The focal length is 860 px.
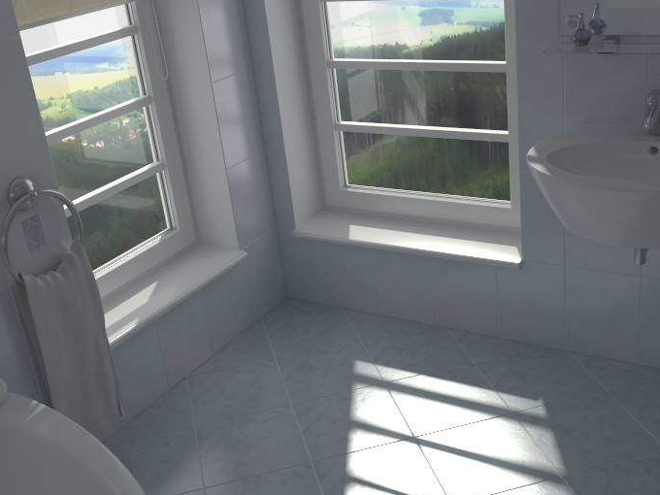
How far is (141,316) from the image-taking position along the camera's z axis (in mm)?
2950

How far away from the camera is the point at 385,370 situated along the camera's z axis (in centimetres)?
309

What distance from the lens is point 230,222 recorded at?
3345mm

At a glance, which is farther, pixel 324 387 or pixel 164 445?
pixel 324 387

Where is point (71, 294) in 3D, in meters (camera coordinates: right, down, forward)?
(-0.78, 0.14, 2.59)

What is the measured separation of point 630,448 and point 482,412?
467 mm

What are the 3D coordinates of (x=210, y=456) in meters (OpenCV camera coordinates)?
(-0.38, 0.66, 2.75)

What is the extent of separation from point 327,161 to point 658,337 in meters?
1.45

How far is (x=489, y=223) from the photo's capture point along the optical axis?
325 cm

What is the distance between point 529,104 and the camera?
2.77 m

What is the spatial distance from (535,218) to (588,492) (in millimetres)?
941

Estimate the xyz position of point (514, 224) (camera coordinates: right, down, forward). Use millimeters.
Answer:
(688, -85, 3196)

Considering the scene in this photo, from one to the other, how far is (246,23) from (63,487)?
6.05 ft

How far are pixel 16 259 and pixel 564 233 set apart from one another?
5.71 ft

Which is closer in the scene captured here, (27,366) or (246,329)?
(27,366)

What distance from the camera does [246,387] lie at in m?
3.09

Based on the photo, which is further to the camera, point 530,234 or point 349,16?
point 349,16

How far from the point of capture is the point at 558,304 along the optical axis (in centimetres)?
301

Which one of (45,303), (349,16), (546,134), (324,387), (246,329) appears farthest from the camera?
(246,329)

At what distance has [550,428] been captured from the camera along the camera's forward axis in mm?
2675

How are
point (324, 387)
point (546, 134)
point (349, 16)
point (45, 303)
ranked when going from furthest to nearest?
point (349, 16) > point (324, 387) > point (546, 134) > point (45, 303)

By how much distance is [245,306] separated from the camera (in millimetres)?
3457

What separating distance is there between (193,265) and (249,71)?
774 mm
